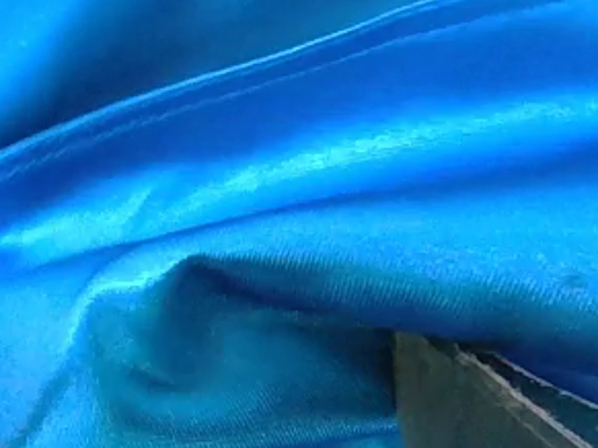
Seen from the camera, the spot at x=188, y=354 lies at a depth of 151 mm.
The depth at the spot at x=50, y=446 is 153 mm.
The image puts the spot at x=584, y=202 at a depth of 143 mm.
